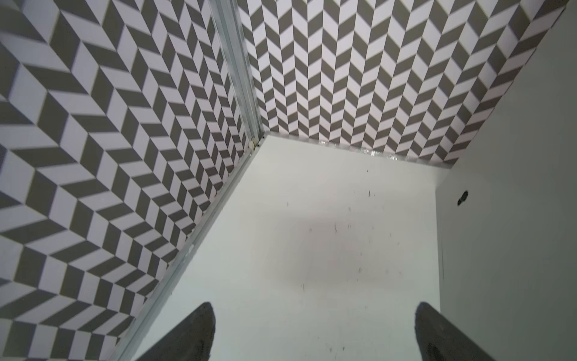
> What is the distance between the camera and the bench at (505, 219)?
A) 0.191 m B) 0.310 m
A)
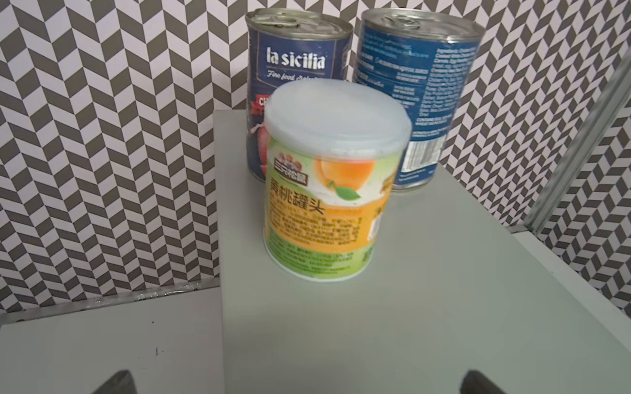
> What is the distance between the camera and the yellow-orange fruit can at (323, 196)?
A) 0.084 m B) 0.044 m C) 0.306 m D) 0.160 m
D)
